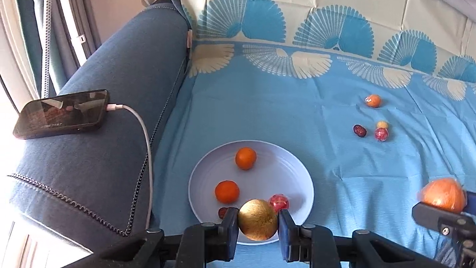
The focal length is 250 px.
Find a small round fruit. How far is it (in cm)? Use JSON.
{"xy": [226, 191], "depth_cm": 37.9}
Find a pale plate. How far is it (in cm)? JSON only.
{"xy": [278, 171], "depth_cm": 43.8}
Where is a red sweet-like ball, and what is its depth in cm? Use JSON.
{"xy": [359, 131], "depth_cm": 51.5}
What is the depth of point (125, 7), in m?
0.765
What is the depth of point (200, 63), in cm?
67.6
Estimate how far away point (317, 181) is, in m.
0.437
